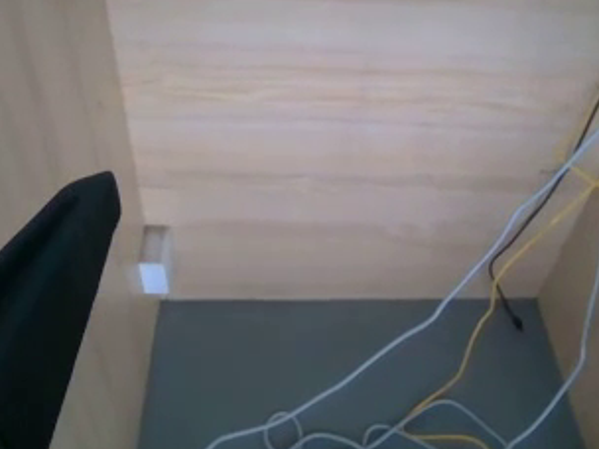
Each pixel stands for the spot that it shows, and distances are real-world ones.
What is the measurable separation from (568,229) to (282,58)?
56.9cm

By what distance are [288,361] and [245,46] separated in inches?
21.03

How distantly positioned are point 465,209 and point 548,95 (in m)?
0.23

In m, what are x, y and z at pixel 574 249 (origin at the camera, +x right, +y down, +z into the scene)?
(0.451, 0.044, 1.083)

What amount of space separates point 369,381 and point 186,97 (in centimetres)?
54.6

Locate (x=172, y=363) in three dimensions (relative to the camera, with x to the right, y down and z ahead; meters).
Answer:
(-0.208, 0.231, 1.102)

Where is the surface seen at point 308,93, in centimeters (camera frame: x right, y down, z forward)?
(1.1, -16.9, 87.9)

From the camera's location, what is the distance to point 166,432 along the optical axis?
1034 mm

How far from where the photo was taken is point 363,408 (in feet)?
3.51

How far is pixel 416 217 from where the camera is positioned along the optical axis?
1058 millimetres

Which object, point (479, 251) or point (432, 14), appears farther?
point (479, 251)

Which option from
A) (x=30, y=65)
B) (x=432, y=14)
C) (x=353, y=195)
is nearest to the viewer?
(x=30, y=65)

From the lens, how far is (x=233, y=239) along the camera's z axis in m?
1.07

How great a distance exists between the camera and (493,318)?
117.8 cm

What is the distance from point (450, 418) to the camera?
3.497 ft

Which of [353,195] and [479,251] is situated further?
[479,251]

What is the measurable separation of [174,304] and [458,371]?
1.635 feet

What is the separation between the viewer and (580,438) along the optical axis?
41.74 inches

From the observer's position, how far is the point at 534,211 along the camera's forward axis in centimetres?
105.2

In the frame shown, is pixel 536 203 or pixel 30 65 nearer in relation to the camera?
pixel 30 65

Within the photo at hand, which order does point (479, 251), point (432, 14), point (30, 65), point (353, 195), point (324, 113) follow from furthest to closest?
1. point (479, 251)
2. point (353, 195)
3. point (324, 113)
4. point (432, 14)
5. point (30, 65)

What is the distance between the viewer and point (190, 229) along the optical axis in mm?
1046

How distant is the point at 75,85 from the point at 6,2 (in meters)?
0.17
